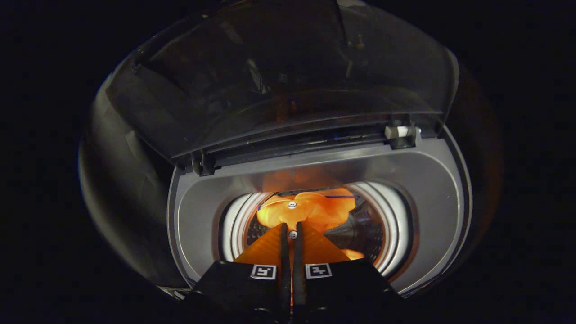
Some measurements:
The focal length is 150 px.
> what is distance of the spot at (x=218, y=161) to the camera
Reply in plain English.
The estimated depth of the spot at (x=218, y=161) from the camera is 16.4 centimetres.
